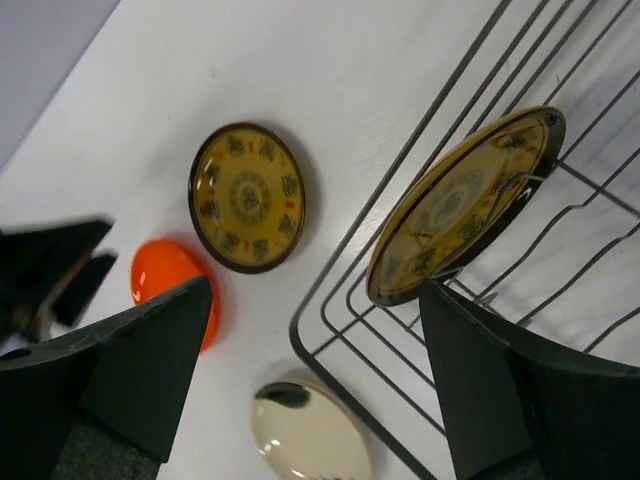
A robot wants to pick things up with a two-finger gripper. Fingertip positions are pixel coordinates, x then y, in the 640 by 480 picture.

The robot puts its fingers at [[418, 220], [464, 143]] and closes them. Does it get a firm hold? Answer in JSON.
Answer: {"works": false, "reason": "too_narrow"}

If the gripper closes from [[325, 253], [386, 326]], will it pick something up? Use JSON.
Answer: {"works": false, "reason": "slips"}

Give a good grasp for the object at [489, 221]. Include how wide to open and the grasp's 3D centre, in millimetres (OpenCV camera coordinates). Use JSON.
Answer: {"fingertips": [[357, 220], [424, 296]], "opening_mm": 58, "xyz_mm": [35, 12, 227]}

